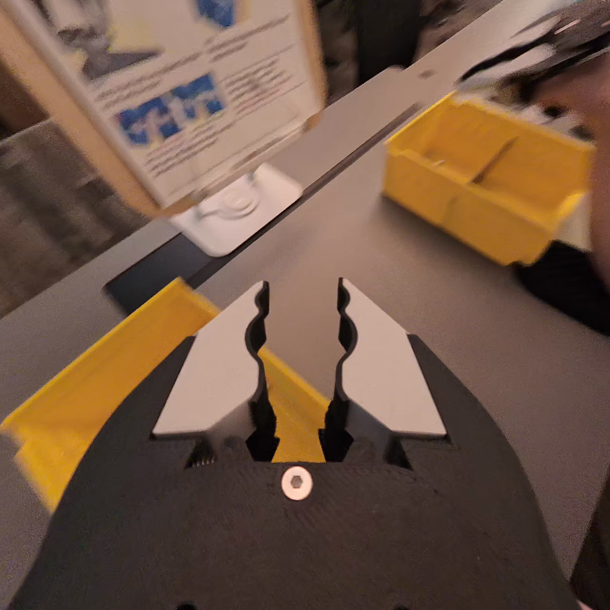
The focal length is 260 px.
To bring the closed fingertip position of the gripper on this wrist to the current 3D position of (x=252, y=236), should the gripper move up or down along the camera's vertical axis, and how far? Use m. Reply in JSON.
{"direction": "up", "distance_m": 0.113}

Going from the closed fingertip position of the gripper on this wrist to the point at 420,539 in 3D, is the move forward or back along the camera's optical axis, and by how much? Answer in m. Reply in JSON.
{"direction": "back", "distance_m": 0.110}

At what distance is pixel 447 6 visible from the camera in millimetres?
2540

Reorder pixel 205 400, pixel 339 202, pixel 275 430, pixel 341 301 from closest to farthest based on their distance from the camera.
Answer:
pixel 205 400 < pixel 341 301 < pixel 275 430 < pixel 339 202

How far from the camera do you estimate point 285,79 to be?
1.139 ft

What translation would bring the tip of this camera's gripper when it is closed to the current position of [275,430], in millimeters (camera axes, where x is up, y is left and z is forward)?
(-176, 38, 176)

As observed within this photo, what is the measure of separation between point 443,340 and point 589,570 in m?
0.303

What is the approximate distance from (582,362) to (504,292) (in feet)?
0.450

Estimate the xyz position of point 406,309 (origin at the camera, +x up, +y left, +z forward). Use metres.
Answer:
(-0.007, -0.161, 0.406)

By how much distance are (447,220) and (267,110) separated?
0.340 m

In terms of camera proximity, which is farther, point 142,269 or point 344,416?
point 142,269

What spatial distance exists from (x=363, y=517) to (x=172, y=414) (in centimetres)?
5.1

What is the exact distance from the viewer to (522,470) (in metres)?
0.055

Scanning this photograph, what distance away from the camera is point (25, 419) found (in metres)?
0.253

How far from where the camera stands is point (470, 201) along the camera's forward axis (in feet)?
1.301

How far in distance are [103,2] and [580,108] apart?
0.534 meters

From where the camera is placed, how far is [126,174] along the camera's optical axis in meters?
0.273

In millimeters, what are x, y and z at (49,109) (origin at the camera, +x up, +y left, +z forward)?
(170, 222, 223)

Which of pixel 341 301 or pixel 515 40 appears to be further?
pixel 515 40

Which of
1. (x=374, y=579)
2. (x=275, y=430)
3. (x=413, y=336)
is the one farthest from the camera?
(x=275, y=430)

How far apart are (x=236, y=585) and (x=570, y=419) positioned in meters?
0.480

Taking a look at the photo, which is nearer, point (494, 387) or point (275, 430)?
point (275, 430)

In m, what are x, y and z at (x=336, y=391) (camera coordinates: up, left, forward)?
(-0.026, -0.010, 0.078)

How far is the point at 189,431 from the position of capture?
0.063 metres

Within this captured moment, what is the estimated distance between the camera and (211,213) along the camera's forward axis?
487mm

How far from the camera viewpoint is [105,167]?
26.2cm

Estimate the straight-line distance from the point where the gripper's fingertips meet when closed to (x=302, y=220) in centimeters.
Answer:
36.5
